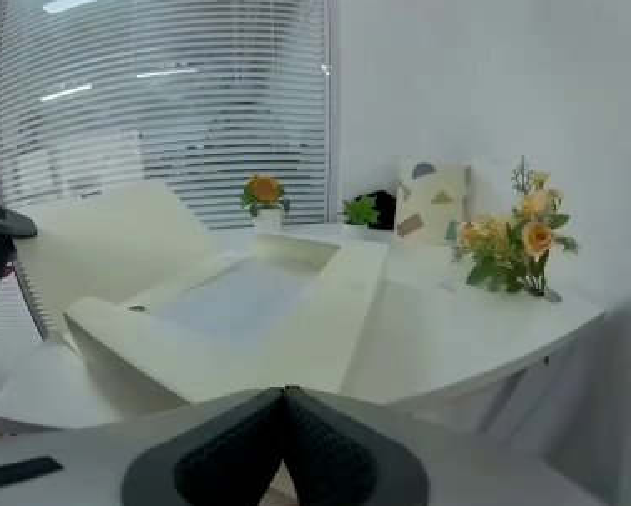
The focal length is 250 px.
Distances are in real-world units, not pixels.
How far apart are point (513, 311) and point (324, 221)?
0.565 meters

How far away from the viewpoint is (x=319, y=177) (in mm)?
732

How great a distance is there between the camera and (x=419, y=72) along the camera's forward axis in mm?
627

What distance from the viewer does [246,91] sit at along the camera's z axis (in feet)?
1.967

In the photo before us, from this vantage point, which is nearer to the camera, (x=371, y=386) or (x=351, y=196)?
(x=371, y=386)

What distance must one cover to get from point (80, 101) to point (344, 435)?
88.2cm

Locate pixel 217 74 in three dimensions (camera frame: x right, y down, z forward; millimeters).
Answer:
(-249, -482, 562)

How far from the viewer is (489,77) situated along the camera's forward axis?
0.451 metres

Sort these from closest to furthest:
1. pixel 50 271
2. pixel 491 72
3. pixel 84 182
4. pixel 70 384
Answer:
pixel 70 384, pixel 50 271, pixel 491 72, pixel 84 182

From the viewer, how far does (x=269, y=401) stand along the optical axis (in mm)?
91

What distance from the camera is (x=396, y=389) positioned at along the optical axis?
7.25 inches

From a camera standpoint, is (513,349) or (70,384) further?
(513,349)

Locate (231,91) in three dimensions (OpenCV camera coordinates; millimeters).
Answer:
(-216, -438, 587)

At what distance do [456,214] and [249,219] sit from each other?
21.26 inches

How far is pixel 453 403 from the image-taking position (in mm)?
210

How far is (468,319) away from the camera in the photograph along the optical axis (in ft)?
0.908

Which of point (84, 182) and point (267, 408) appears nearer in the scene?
point (267, 408)

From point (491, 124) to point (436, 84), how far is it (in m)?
0.215

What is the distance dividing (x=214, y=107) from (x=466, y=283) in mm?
699

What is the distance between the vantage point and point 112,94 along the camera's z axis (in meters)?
0.483

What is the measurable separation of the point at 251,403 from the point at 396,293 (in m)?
0.291

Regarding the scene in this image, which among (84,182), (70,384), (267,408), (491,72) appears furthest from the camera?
(84,182)

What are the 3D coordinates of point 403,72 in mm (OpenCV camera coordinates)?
(268, -529, 646)
